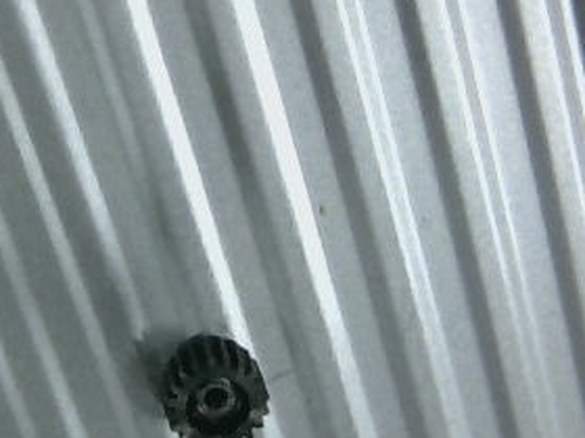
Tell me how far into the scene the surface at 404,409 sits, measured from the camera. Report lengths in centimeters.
22
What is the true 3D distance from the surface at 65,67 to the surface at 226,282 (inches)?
2
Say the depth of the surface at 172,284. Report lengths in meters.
0.20
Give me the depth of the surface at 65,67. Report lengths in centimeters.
18
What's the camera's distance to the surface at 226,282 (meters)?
0.20
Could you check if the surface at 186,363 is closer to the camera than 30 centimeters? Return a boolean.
true
